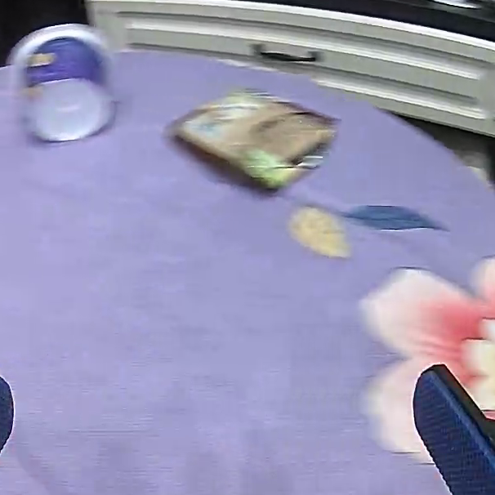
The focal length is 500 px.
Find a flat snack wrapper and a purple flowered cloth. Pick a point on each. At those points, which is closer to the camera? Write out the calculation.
Flat snack wrapper: pixel (257, 136), depth ~ 34.8 cm
Purple flowered cloth: pixel (131, 296), depth ~ 25.8 cm
Compare the depths: 25.8 < 34.8
Answer: purple flowered cloth
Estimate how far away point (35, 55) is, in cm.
37.3
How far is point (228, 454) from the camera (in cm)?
18.7
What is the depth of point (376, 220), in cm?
30.2
